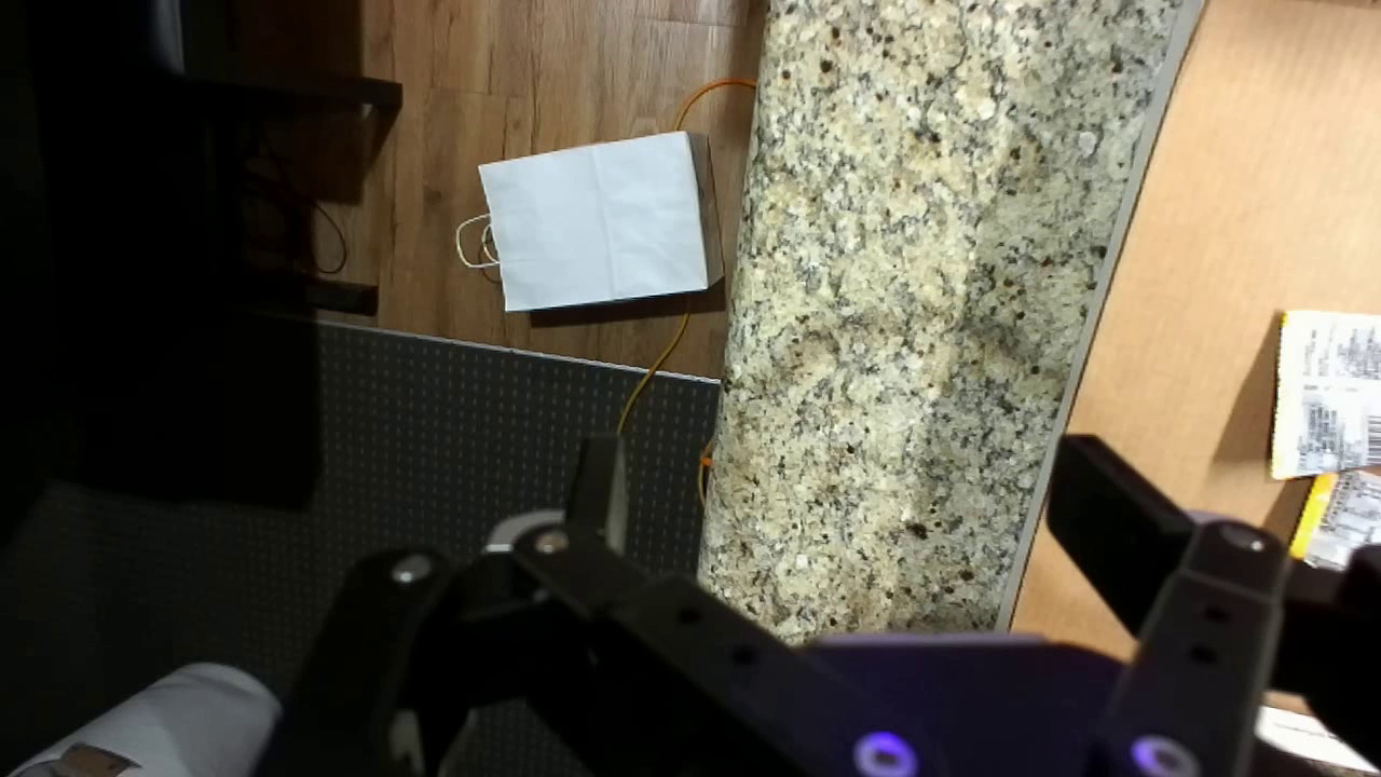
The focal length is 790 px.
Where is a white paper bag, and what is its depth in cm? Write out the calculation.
Position in the image: (605, 221)
Edge pixels: (592, 146), (612, 300)
Apparent span = √((612 - 592)² + (300 - 146)²) = 155 px
Physical span ≈ 22.8 cm
Depth = focal length · physical span / apparent span = 790 · 22.8 / 155 = 116.2 cm
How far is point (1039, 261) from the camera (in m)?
0.432
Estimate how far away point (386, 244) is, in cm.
136.4
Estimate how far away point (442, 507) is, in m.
1.475
